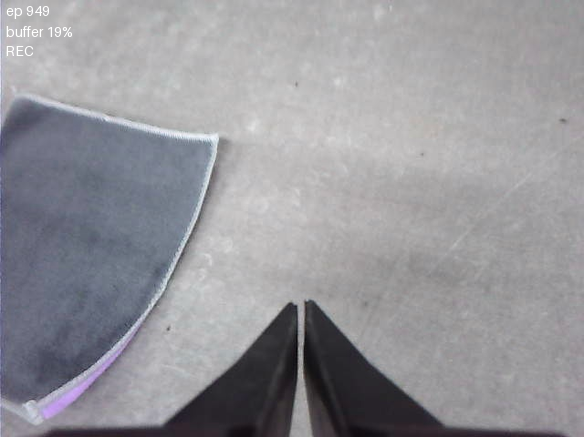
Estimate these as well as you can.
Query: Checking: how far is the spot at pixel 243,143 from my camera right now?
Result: 366 mm.
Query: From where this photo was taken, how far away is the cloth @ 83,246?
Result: 343 mm.
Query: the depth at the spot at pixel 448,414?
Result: 262 mm.
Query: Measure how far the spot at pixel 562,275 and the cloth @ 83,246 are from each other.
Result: 365 mm.
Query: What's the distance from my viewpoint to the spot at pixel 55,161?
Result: 384 mm.
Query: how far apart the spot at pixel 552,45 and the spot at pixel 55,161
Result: 459 mm.
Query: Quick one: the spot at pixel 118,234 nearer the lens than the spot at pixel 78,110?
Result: Yes.
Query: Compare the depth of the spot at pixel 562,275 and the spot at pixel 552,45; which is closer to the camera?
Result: The spot at pixel 562,275.
